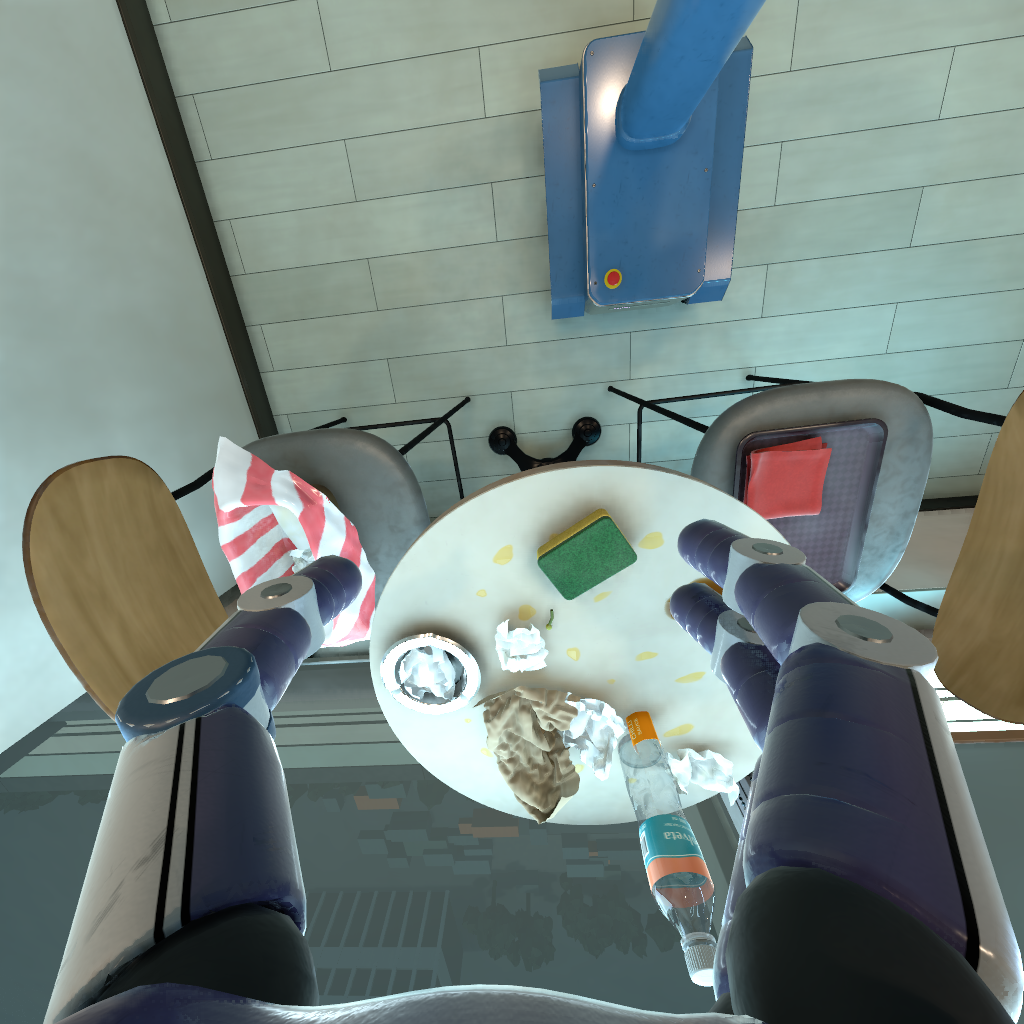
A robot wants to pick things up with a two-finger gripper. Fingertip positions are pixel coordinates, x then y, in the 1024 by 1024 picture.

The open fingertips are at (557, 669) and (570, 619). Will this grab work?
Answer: No

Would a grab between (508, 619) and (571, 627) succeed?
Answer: No

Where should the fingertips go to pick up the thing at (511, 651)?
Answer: [[487, 627], [550, 633]]

